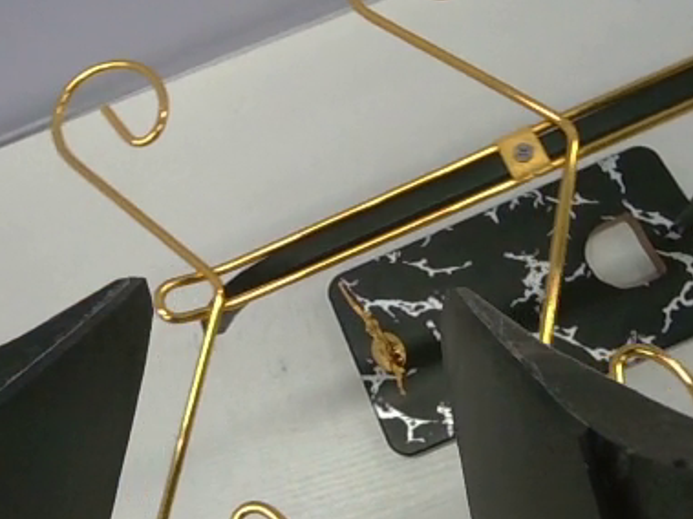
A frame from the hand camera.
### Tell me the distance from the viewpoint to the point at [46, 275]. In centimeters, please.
The point at [46, 275] sits about 59.7 centimeters away.

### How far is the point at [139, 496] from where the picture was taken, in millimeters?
529 millimeters, roughly.

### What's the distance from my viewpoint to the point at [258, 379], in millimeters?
Its depth is about 540 millimeters.

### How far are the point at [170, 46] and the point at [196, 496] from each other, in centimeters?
Best guess: 37.3 centimeters.

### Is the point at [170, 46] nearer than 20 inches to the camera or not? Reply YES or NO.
NO.

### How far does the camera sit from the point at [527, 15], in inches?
23.5 inches from the camera.

